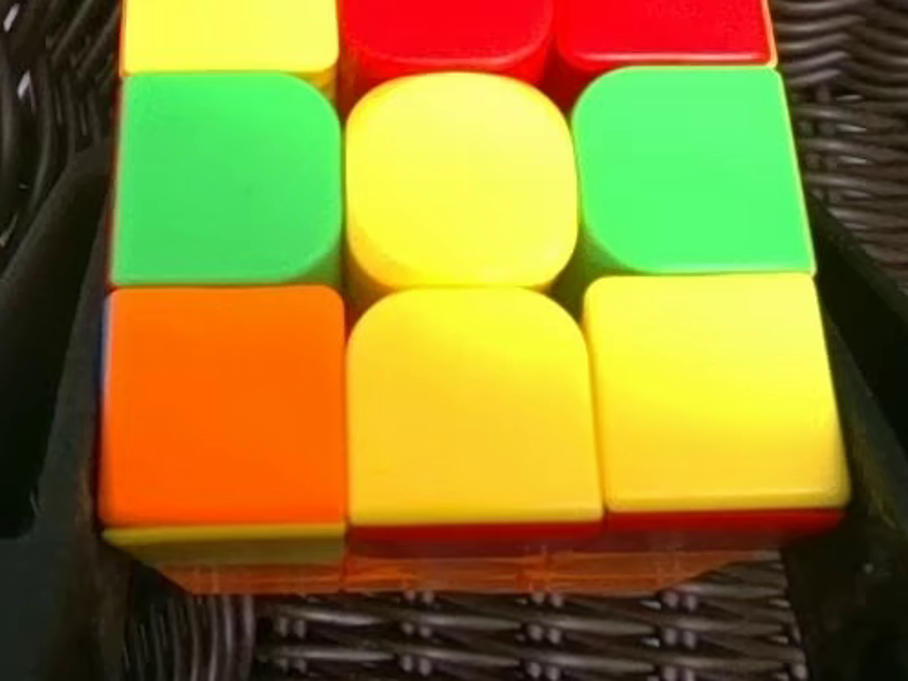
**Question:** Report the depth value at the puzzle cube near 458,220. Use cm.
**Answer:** 9.8

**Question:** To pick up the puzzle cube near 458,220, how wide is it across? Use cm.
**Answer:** 1.9

